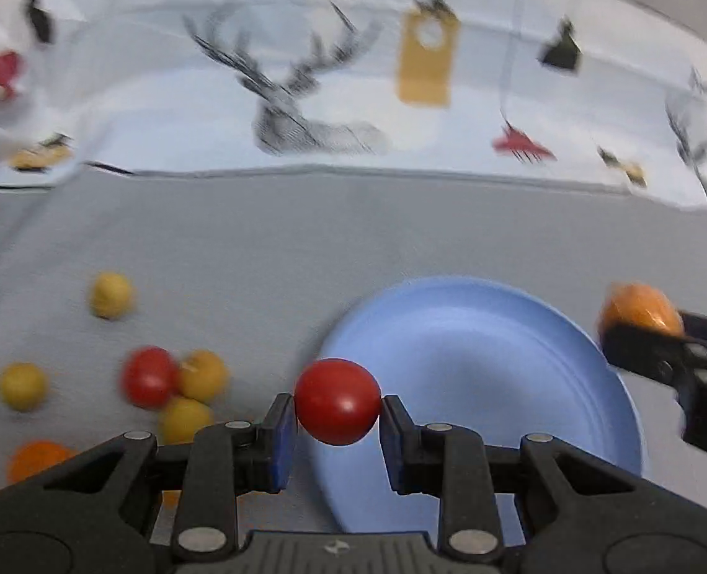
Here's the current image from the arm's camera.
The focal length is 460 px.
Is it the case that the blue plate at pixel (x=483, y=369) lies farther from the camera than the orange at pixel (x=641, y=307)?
yes

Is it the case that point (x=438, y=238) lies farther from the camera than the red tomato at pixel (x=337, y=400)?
yes

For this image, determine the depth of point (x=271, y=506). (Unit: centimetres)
20.4 centimetres

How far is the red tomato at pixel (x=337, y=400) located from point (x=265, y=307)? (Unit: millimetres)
144 millimetres

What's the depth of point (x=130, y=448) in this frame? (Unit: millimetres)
86 millimetres

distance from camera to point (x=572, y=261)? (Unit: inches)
14.1 inches

